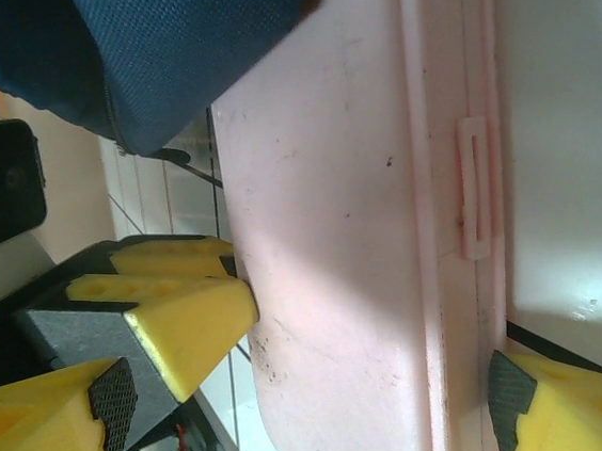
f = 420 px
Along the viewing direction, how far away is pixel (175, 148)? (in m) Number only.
0.286
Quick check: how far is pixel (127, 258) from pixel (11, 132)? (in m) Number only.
0.062
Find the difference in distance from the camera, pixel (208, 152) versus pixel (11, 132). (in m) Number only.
0.084
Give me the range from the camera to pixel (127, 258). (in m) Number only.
0.166
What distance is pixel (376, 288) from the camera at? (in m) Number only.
0.085
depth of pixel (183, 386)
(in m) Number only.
0.127
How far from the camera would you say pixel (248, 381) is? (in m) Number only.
0.256
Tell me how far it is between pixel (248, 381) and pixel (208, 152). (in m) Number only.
0.138
